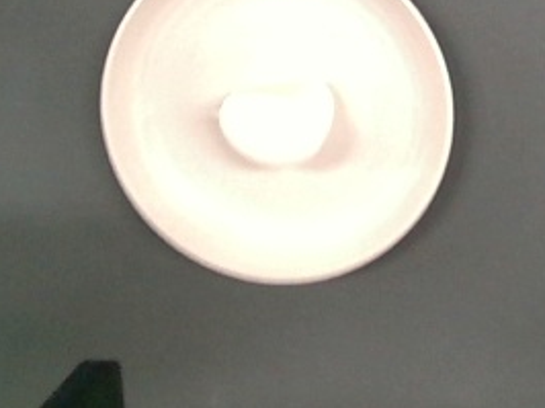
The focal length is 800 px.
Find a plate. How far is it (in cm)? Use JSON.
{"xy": [185, 189], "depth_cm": 46.0}
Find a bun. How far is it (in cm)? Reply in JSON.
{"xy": [275, 124], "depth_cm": 42.3}
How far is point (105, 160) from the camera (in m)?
0.469
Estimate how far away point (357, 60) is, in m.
0.450
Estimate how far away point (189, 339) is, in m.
0.491
